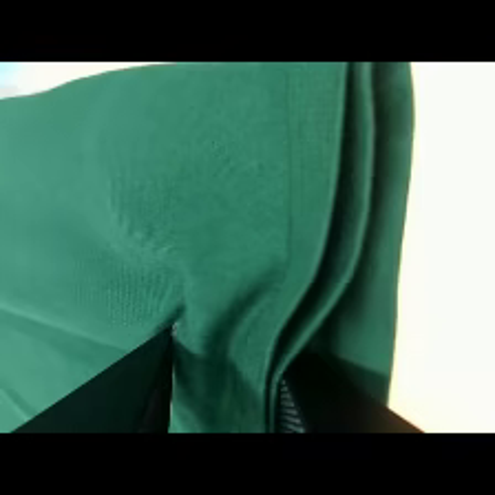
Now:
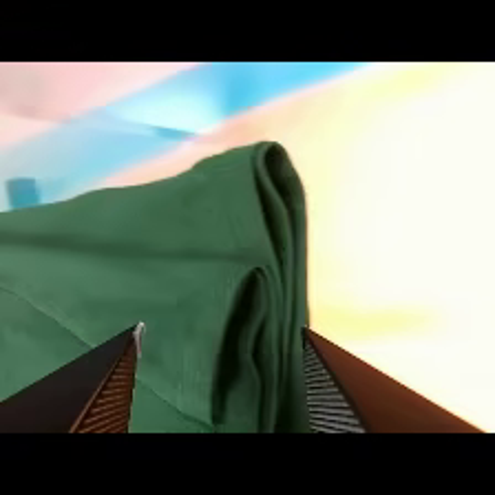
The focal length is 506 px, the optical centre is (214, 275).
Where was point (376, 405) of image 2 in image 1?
on the gripper
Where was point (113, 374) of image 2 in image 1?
on the gripper
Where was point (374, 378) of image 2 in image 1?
on the gripper
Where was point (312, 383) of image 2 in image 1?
on the gripper
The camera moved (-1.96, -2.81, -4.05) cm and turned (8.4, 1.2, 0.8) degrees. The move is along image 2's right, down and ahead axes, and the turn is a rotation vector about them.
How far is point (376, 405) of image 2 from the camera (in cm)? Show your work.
Same point in image 1: it moves with the camera, so can't triangulate
Depth ≈ 14.0 cm
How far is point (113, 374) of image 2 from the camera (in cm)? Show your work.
Same point in image 1: it moves with the camera, so can't triangulate
Depth ≈ 15.5 cm
